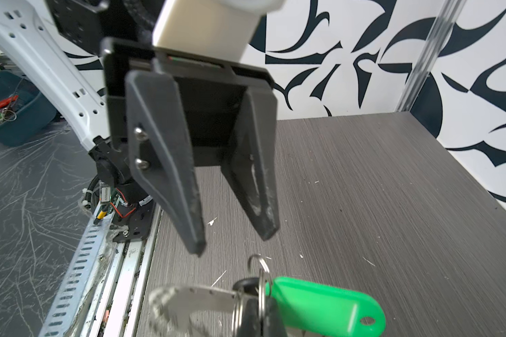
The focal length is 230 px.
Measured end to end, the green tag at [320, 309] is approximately 44 mm.
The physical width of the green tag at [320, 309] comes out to 19 mm.
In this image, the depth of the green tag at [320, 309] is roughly 90 mm.
